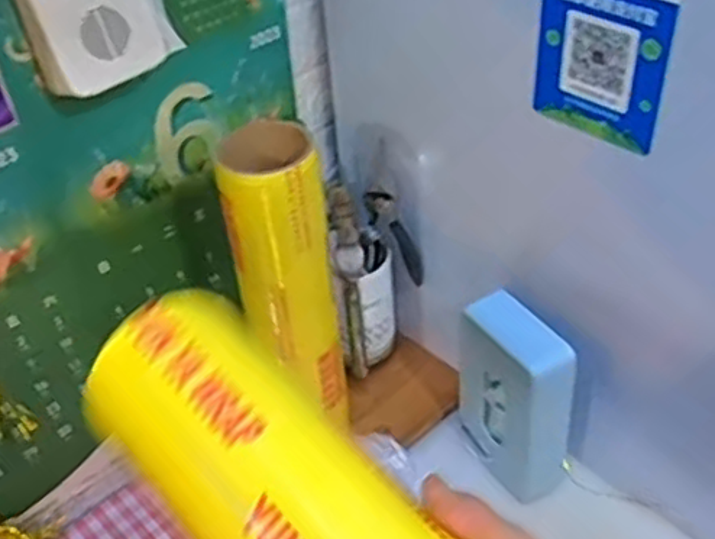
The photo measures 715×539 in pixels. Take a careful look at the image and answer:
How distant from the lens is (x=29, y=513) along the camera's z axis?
0.87 metres

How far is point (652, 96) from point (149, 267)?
0.53m

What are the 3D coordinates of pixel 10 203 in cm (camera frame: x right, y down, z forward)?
(-30.8, -5.8, 73.5)

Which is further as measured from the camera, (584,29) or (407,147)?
(407,147)

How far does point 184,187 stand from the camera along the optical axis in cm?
85.7

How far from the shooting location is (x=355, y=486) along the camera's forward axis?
356 mm

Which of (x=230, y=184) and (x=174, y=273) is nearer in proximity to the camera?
(x=230, y=184)

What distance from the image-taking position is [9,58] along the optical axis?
672 mm

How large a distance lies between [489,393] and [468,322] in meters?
0.08

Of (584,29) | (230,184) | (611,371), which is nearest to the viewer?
(584,29)

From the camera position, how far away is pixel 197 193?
868 mm

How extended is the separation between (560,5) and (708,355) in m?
0.31

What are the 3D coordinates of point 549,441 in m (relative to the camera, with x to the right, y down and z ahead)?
(0.186, 0.166, 0.808)

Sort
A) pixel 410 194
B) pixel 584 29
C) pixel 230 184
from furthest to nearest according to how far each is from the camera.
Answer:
pixel 410 194 > pixel 230 184 > pixel 584 29

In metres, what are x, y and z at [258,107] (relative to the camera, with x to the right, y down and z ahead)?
(-0.105, -0.171, 0.882)

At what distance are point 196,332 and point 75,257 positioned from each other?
45.6cm

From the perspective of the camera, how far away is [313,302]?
787 mm

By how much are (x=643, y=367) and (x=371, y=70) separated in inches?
15.28

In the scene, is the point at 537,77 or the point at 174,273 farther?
the point at 174,273

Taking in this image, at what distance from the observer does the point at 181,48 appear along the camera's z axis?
784 mm

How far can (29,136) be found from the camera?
711 mm

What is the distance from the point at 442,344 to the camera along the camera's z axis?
3.209ft

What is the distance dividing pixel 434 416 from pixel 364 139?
325mm
